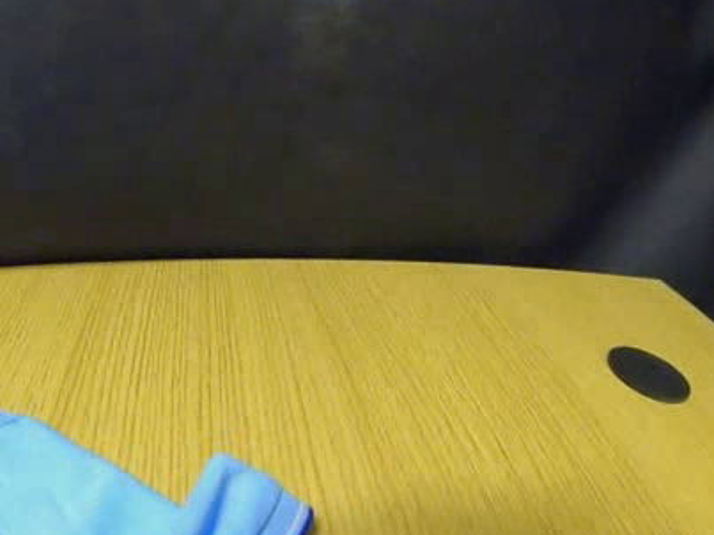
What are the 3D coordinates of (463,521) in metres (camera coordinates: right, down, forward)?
(0.040, 0.093, 0.172)

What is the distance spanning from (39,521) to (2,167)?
259 millimetres

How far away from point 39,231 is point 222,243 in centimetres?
12.3

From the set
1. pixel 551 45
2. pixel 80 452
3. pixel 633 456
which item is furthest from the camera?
pixel 551 45

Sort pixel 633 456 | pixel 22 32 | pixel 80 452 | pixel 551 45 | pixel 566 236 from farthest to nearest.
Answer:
1. pixel 566 236
2. pixel 551 45
3. pixel 22 32
4. pixel 633 456
5. pixel 80 452

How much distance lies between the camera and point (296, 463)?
0.189 metres

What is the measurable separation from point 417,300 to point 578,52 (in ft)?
0.843

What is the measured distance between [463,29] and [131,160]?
23.8 centimetres

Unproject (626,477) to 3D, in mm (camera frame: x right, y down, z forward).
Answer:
(119, 88, 206)

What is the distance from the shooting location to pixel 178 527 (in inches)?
5.71

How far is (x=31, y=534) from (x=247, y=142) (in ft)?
0.917

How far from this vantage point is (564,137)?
0.411m

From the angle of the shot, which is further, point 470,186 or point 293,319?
point 470,186

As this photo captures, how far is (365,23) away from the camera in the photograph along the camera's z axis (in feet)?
1.079

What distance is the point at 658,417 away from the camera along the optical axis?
0.255 m

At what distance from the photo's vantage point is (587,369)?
28.9cm

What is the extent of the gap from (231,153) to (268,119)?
0.034 meters

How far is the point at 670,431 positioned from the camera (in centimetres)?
24.3

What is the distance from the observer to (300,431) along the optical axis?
20.7cm

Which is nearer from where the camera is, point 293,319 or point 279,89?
point 293,319

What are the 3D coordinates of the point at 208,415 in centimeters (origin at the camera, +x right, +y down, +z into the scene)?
(-5.7, 6.5, 20.9)

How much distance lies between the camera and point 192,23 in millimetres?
298
